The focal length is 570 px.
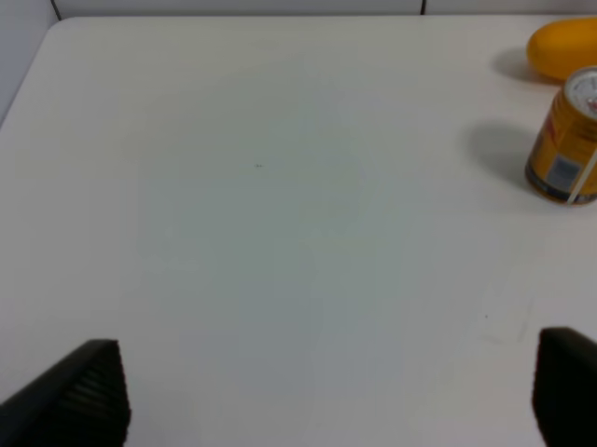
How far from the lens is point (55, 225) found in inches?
17.80

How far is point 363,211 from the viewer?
457 millimetres

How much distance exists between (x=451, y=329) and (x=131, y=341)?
216 millimetres

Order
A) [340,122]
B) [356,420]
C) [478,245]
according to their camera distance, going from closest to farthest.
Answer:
[356,420]
[478,245]
[340,122]

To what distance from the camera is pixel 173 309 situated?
40.0cm

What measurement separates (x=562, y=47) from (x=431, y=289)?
0.918 feet

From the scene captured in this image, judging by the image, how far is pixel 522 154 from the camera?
0.497 metres

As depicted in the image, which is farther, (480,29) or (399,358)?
(480,29)

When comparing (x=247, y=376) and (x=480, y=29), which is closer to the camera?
(x=247, y=376)

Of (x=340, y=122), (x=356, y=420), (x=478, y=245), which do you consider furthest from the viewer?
(x=340, y=122)

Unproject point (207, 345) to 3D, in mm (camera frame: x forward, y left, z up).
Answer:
(381, 60, -84)

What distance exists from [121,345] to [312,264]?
0.144 m

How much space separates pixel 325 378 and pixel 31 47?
1.557 ft

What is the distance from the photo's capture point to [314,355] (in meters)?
0.375

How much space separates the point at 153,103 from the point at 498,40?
0.367 meters

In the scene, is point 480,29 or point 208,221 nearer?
point 208,221

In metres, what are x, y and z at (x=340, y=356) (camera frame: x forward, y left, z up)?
(0.374, -0.028, -0.090)

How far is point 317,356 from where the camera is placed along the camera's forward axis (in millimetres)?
375

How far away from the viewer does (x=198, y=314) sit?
15.64 inches

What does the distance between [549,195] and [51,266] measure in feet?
1.275

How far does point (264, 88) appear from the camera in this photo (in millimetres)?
565

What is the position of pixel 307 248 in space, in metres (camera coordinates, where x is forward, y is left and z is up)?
(0.433, -0.007, -0.021)

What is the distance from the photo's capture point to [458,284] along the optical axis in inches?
16.14
